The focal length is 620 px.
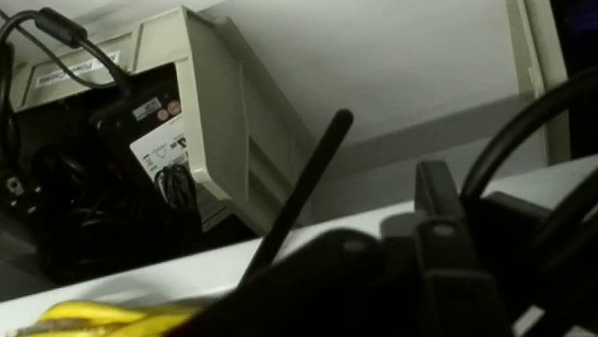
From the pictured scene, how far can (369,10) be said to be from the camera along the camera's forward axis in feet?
1.713

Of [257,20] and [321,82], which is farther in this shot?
[321,82]

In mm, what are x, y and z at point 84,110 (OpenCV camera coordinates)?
(-162, -44, 485)

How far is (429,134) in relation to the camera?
667 millimetres

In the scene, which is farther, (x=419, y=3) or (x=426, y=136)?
(x=426, y=136)

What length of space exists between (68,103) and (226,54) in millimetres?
128

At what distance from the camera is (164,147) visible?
46.8 centimetres

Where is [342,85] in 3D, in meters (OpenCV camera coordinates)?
(0.043, -0.081, 0.602)

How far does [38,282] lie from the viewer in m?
0.542

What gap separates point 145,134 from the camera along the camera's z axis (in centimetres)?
46.1

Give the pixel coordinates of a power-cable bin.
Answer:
[214, 113]

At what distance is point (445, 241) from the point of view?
121 mm

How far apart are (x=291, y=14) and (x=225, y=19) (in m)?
0.055

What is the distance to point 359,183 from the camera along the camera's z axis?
71.2 cm

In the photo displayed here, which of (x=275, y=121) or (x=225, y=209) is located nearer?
(x=225, y=209)

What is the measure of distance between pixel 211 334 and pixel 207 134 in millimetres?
345

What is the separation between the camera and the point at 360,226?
0.698 feet

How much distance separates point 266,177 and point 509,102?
0.270 m
